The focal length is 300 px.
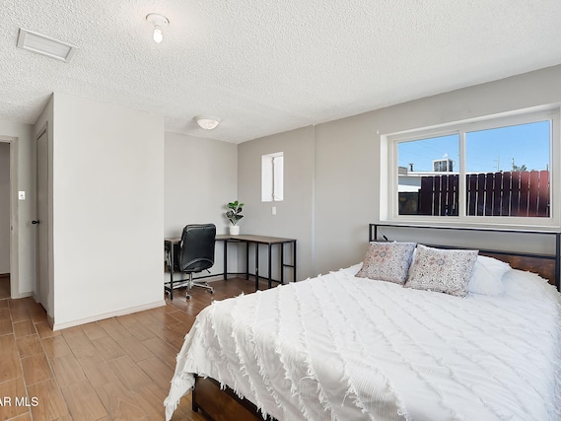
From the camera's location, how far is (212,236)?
4.20m

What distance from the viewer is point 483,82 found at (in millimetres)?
2663

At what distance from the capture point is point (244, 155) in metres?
5.26

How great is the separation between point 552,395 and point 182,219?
4.47 meters

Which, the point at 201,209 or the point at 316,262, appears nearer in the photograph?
the point at 316,262

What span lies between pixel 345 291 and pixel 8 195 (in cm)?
590

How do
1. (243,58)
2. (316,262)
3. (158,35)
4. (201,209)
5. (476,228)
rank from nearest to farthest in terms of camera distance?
(158,35)
(243,58)
(476,228)
(316,262)
(201,209)

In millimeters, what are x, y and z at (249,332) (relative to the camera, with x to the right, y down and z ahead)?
(-151, 608, 1506)

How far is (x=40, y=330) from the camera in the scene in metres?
3.00

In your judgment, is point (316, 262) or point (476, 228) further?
point (316, 262)

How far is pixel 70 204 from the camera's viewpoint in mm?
3089

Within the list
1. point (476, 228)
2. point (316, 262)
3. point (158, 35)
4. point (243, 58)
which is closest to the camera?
point (158, 35)

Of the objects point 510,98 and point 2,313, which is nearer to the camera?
point 510,98

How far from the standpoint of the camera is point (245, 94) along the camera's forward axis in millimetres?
3012

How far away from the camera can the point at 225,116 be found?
12.4 ft

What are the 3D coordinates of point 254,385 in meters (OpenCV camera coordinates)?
(-0.12, 0.82, 1.42)

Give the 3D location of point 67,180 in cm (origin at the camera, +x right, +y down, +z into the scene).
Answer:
(-213, -30, 307)

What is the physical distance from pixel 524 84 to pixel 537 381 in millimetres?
2436

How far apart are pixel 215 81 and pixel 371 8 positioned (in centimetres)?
148

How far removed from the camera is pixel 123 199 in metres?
3.44

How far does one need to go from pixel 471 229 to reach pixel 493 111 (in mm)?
1048

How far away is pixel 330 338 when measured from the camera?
4.69ft

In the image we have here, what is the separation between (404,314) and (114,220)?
306 centimetres
